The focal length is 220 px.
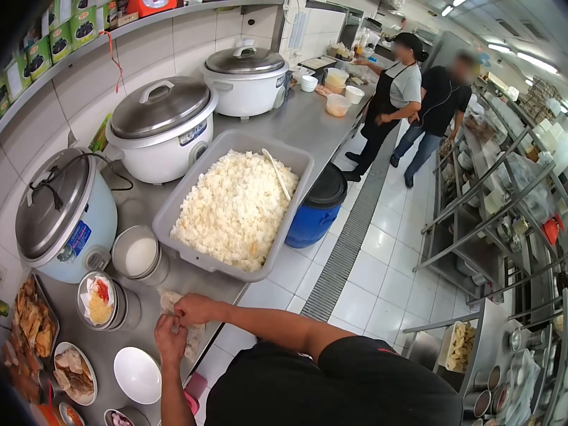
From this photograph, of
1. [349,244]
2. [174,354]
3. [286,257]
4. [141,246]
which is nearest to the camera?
[174,354]

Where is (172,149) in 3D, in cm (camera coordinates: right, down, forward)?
(-38.4, -21.9, 65.9)

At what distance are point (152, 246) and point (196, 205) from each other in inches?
8.30

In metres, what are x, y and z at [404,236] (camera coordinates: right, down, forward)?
(1.179, 0.227, 1.903)

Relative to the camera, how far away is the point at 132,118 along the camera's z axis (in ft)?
1.961

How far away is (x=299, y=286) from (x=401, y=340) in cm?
98.7

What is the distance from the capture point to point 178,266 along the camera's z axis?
0.706 m

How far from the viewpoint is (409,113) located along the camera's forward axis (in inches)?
52.09

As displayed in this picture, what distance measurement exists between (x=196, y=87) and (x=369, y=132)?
5.206ft

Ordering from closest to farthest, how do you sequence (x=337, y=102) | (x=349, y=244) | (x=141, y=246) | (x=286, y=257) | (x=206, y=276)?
(x=141, y=246) < (x=206, y=276) < (x=337, y=102) < (x=286, y=257) < (x=349, y=244)

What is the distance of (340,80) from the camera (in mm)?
1258

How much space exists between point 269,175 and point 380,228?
5.006 feet

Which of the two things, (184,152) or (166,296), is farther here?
(184,152)

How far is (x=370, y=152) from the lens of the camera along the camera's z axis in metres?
1.879

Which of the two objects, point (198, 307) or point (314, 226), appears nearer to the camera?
point (198, 307)

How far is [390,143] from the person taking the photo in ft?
8.741

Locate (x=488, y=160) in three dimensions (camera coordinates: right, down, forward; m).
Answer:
(2.364, -0.659, 1.654)

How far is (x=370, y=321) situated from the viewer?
1.435 meters

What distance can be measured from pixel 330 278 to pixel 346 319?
13.81 inches

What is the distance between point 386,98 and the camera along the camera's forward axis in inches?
57.43

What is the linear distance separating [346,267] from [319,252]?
9.94 inches

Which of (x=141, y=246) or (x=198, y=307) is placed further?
(x=141, y=246)

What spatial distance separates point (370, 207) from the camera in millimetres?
2026
